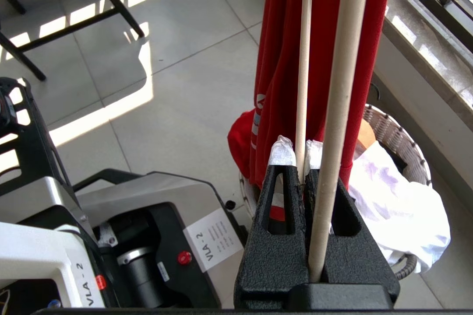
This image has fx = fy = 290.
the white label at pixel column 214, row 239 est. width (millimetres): 96
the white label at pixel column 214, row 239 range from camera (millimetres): 614
